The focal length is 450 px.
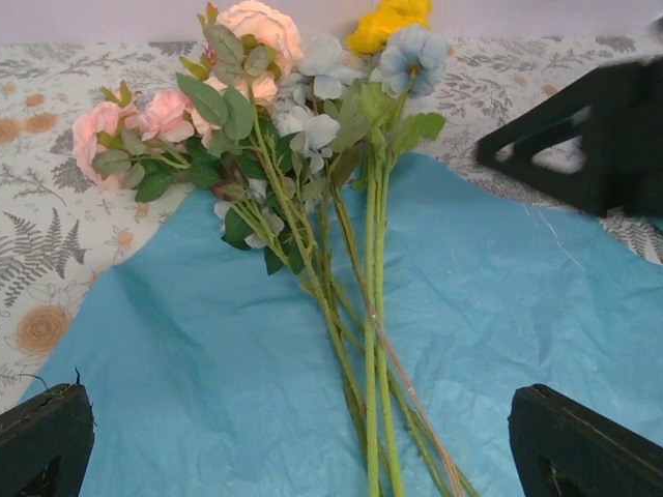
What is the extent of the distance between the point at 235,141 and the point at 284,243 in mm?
96

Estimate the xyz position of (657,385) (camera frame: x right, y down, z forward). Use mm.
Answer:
(260, 110, 379)

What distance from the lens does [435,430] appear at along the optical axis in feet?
1.097

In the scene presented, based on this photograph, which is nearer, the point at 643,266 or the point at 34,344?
the point at 34,344

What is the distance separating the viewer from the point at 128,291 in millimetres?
332

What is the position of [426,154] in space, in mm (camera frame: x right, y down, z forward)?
(101, -101, 491)

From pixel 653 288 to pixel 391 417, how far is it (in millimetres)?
289

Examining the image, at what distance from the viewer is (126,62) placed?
0.511 m

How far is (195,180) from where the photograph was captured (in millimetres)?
385

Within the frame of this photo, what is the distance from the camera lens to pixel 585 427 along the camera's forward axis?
0.075 meters

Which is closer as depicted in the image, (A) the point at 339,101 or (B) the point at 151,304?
(B) the point at 151,304

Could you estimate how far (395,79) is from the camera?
44.7 centimetres

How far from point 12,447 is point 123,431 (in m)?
0.270

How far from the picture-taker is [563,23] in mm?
637

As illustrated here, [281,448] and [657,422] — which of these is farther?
[657,422]

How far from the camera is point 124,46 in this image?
528 mm

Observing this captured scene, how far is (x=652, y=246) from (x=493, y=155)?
306 millimetres

